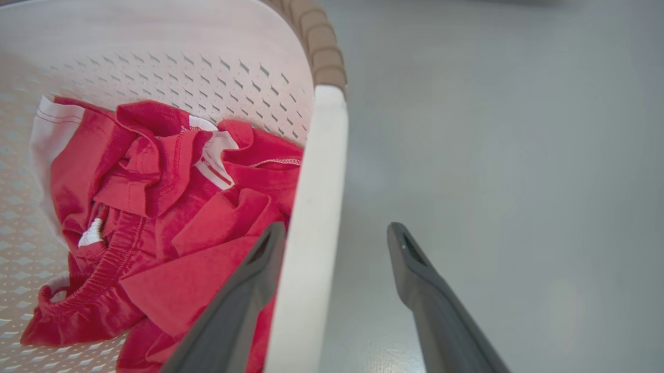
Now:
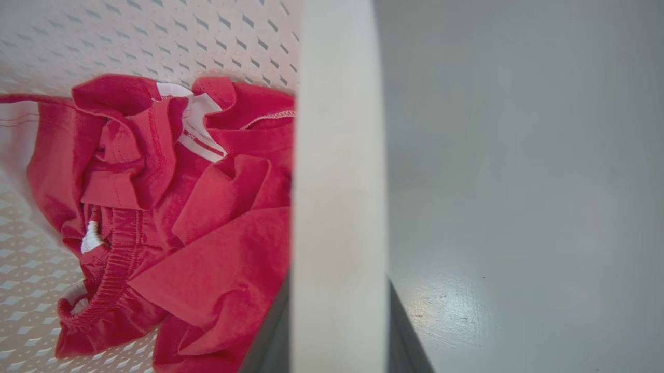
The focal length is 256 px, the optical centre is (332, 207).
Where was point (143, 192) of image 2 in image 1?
[152, 202]
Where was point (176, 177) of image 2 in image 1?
[184, 195]
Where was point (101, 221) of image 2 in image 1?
[106, 220]
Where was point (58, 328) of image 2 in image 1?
[29, 314]
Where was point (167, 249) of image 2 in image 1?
[161, 257]
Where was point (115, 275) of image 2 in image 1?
[105, 272]
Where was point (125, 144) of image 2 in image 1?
[149, 158]
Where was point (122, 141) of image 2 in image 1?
[146, 156]
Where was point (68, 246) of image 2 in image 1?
[66, 237]
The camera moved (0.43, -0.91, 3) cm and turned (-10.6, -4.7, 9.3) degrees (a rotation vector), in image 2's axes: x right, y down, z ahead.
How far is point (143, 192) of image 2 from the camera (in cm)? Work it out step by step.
Match in image 1: (152, 202)
Lens distortion: small
With the camera's turn undone = (152, 202) rotated by (10.6, 4.7, -9.3) degrees = (178, 182)
Shift in x = 178 - 143 = 35 px
Pixels from centre = 178 - 332 = -154 px
Depth = (focal length × move right - pixels from centre × move ahead) / shift = (256 × 0.43 - (-154) × 3) / 35 = (110.08 - (-462)) / 35 = 572.08 / 35 = 16.3 cm
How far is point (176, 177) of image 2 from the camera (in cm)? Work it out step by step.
Match in image 1: (184, 195)
Lens distortion: small
With the camera's turn undone = (184, 195) rotated by (10.6, 4.7, -9.3) degrees = (205, 170)
Shift in x = 205 - 176 = 29 px
Pixels from centre = 205 - 332 = -127 px
Depth = (focal length × move right - pixels from centre × move ahead) / shift = (256 × 0.43 - (-127) × 3) / 29 = (110.08 - (-381)) / 29 = 491.08 / 29 = 16.9 cm
